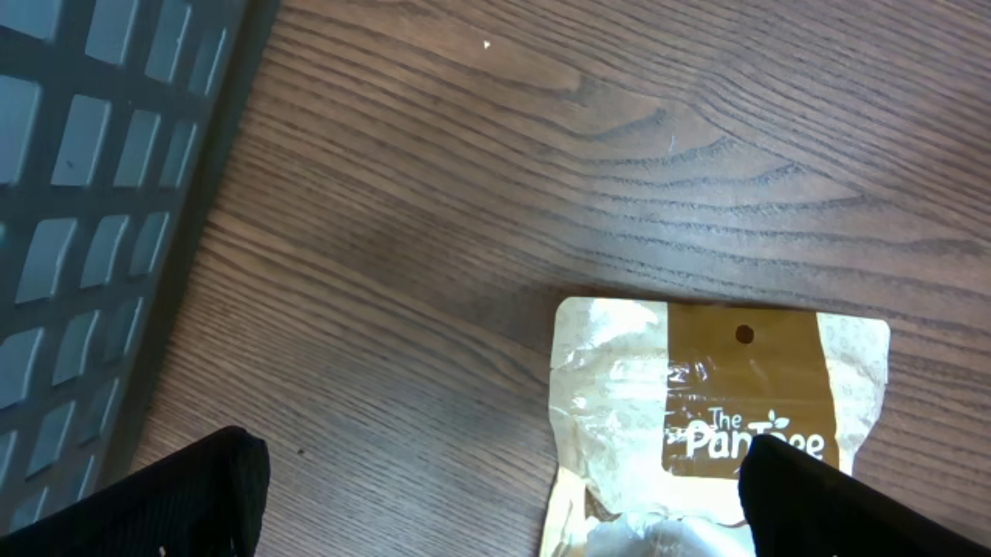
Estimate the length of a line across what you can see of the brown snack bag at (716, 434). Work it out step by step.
Real span ≈ 12.9 cm
Endpoints: (554, 425), (861, 442)
Span in pixels = √((861 − 554)² + (442 − 425)²) = 307 px
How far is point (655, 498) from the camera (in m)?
0.200
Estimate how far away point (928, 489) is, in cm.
22.9
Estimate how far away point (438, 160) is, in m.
0.231
